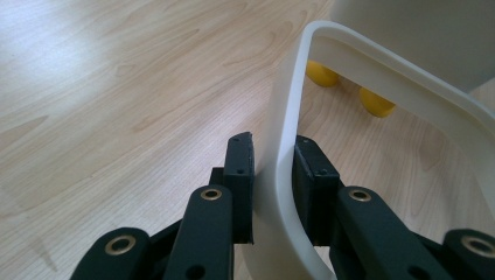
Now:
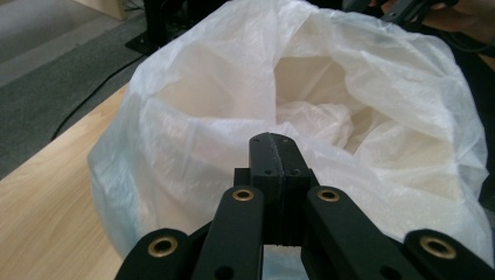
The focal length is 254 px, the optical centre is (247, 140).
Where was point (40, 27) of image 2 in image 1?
out of view
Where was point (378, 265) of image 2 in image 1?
on the gripper
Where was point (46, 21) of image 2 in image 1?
out of view
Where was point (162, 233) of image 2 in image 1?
on the gripper
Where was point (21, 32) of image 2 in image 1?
out of view
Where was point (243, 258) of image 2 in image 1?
on the gripper
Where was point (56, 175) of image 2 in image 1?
out of view
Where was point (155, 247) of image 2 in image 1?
on the gripper
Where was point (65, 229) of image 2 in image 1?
[144, 18]
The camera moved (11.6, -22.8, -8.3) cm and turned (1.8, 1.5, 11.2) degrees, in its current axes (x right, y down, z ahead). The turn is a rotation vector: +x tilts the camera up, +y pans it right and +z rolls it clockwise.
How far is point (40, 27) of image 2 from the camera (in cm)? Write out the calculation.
Match in image 1: out of view, so can't triangulate
Depth by eye ≈ 165.5 cm
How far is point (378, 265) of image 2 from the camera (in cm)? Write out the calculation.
Match in image 1: it moves with the camera, so can't triangulate
Depth by eye ≈ 4.9 cm
